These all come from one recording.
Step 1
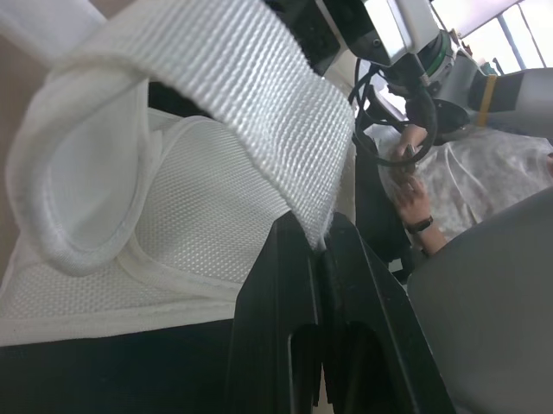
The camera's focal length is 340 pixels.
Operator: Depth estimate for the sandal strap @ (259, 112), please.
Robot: Around 0.063 meters.
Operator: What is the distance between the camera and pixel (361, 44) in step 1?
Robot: Around 0.167 meters.
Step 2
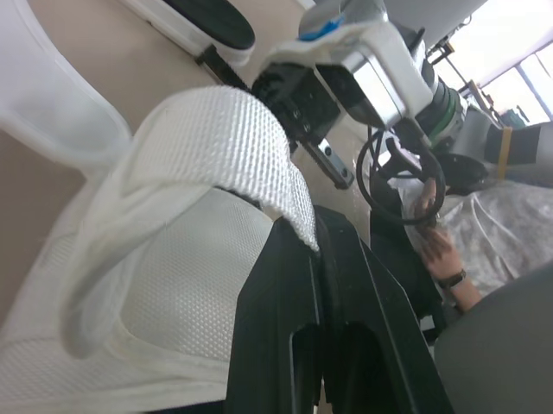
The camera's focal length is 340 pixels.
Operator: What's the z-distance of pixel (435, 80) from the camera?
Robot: Around 0.289 meters.
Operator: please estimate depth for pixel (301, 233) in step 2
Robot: Around 0.073 meters.
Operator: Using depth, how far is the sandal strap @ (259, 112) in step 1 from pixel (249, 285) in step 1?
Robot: Around 0.033 meters.
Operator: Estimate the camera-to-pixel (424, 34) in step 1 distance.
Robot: Around 0.157 meters.
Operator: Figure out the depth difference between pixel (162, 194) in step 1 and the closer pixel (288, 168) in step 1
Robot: Around 0.058 meters.
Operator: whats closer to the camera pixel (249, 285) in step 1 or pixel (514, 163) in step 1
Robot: Pixel (249, 285) in step 1.
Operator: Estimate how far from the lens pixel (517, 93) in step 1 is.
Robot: Around 0.311 meters.
